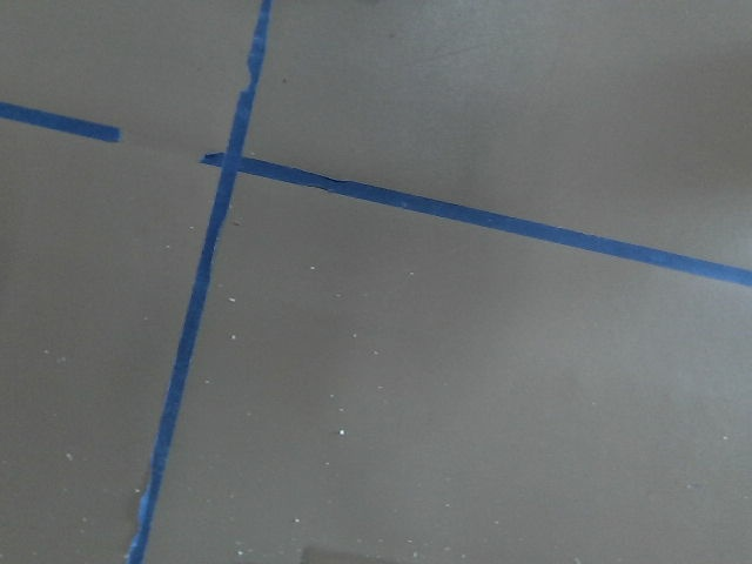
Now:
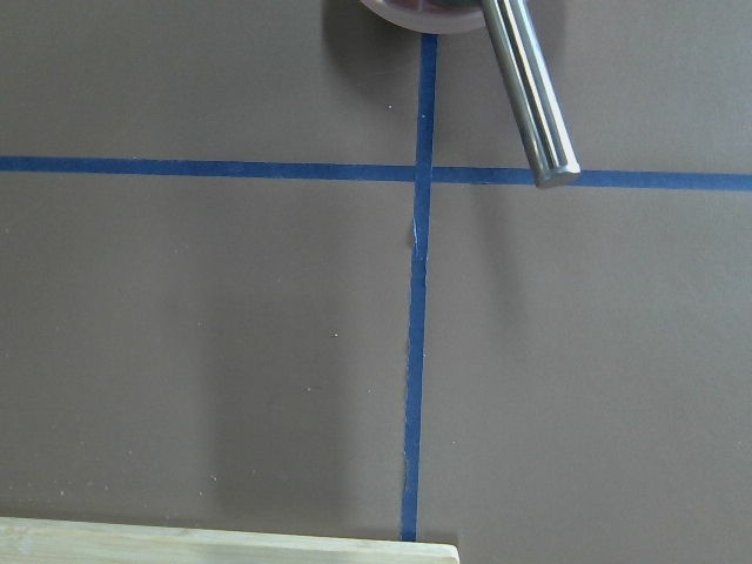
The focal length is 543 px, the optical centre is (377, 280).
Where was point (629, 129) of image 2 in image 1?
out of view
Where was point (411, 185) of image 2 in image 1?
out of view
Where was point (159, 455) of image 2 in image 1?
[527, 530]
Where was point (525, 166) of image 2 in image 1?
out of view
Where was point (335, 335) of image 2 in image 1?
[724, 438]
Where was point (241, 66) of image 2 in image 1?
[683, 160]
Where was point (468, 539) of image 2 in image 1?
out of view
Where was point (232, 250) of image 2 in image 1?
[640, 337]
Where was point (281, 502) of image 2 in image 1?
out of view
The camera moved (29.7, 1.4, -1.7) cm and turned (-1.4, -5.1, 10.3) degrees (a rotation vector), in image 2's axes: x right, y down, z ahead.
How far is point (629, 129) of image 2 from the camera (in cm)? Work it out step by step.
Match in image 1: out of view, so can't triangulate
Estimated depth ~ 33.5 cm
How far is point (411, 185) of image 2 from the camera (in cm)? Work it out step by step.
Match in image 1: out of view, so can't triangulate
Estimated depth ~ 34.4 cm
